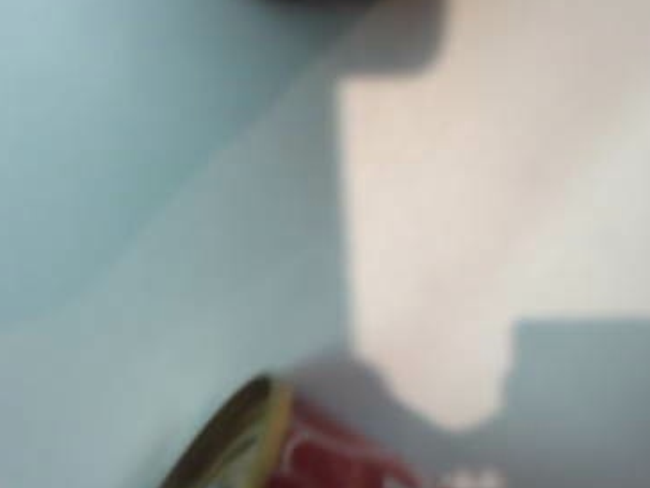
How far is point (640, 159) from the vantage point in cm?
12.5

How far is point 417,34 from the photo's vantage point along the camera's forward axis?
0.396ft

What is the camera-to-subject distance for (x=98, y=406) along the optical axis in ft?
0.427

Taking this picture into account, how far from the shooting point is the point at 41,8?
0.119 meters

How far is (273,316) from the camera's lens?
12.8 cm

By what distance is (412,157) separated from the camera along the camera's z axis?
0.124m

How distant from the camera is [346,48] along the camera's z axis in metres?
0.121

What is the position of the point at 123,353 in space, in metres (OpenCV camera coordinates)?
(-0.031, 0.017, 0.129)

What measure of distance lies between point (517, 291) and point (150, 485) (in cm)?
6.6

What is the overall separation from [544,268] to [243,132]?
0.052 m

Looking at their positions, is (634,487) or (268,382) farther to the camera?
(634,487)

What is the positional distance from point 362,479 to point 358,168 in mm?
47

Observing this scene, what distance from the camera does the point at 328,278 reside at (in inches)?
5.01

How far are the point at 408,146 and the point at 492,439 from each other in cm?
5.0

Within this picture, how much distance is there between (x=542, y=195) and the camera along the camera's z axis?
0.125 m

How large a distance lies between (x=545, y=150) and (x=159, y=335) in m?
0.067

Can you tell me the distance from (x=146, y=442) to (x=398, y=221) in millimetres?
53

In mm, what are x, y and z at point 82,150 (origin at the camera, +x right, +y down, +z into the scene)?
(-36, -14, 123)

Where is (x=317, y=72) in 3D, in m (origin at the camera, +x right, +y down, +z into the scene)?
(-0.001, -0.026, 0.121)
